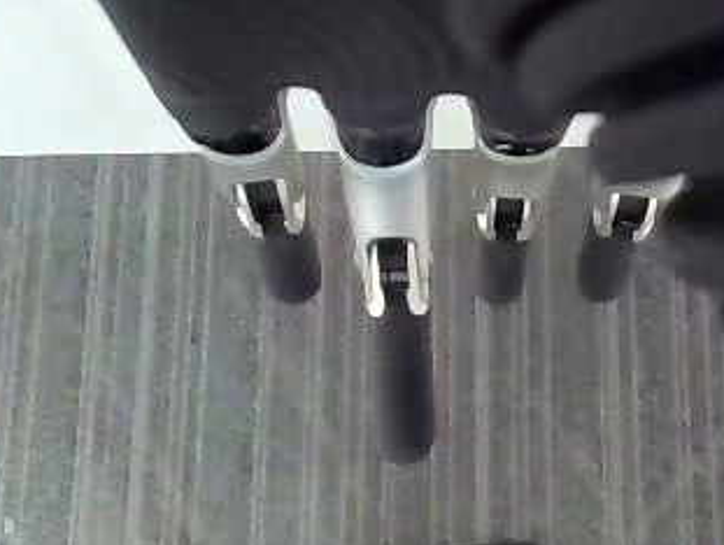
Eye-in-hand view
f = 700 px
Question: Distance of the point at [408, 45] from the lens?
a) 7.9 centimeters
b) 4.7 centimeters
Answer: a

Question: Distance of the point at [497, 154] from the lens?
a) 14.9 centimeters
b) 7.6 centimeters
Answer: a

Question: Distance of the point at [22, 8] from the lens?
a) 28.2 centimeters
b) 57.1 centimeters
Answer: b

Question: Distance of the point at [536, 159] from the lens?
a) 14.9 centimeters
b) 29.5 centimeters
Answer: a

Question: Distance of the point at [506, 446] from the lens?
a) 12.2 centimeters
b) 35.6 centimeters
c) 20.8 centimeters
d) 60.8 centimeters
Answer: d

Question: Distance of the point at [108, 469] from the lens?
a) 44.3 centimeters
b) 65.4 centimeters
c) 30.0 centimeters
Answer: b

